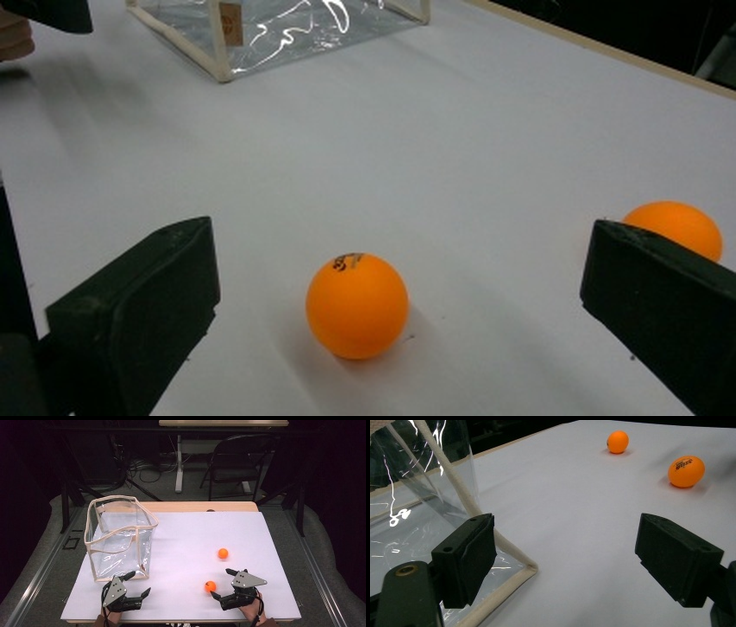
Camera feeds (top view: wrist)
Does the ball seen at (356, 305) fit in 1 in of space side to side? No
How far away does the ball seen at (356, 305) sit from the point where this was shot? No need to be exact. 5 in
